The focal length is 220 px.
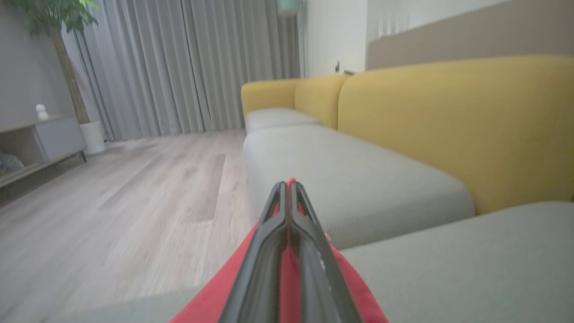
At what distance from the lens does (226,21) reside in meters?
2.979

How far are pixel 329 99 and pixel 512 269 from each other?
4.873 feet

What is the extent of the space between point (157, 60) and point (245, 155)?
8.658 ft

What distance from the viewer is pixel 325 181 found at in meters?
0.629

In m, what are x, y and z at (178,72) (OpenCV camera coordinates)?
(-1.535, -1.399, 3.055)

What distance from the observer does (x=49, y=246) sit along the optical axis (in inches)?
38.80

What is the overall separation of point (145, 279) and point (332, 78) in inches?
64.76

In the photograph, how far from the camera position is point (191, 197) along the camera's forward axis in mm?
1370

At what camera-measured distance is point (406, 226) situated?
20.97 inches

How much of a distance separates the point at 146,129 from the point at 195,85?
98.1cm

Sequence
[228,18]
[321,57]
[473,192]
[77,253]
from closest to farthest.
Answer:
[473,192]
[77,253]
[321,57]
[228,18]

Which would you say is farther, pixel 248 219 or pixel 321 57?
pixel 321 57

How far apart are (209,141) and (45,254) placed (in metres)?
1.976

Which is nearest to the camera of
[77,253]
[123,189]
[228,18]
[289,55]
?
[77,253]

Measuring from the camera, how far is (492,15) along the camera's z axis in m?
0.792

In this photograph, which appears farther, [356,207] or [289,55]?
[289,55]

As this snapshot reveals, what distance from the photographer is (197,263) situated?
859 millimetres

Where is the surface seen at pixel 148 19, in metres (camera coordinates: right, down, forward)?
(-1.823, -1.992, 2.769)

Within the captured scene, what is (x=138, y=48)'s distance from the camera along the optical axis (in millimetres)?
2853

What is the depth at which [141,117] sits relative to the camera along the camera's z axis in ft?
10.264

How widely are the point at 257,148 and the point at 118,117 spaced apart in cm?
307.0

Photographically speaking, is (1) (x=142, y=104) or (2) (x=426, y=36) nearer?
(2) (x=426, y=36)

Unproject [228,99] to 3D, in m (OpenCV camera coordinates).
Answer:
(-0.890, -1.104, 3.331)
